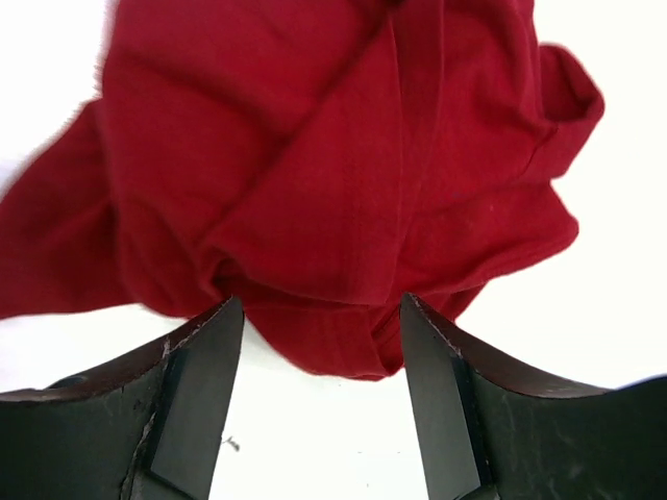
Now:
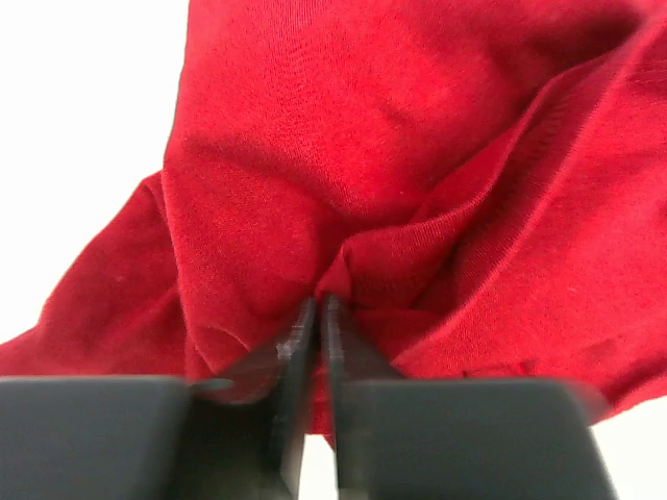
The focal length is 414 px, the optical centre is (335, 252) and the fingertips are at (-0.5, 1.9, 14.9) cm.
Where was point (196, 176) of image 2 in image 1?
[124, 78]
